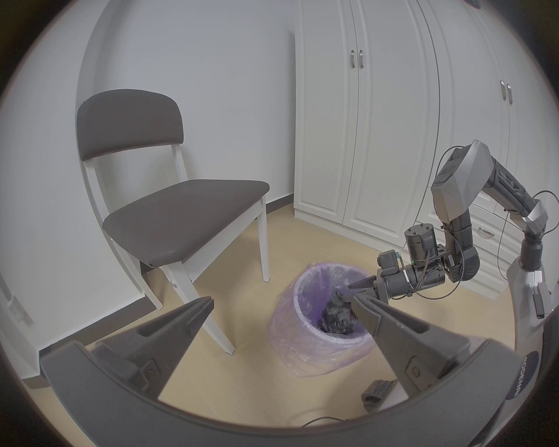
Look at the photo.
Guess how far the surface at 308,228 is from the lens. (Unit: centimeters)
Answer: In camera coordinates, the surface at 308,228 has a depth of 105.4 centimeters.
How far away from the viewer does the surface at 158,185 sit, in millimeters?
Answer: From the viewpoint of this photo, the surface at 158,185 is 591 millimeters away.
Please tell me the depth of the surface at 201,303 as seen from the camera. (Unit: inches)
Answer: From where the picture was taken, the surface at 201,303 is about 3.1 inches away.
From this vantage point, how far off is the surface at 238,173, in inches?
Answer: Relative to the camera, the surface at 238,173 sits at a depth of 36.3 inches.
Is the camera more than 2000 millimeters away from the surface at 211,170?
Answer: nope
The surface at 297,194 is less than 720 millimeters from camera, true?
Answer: nope
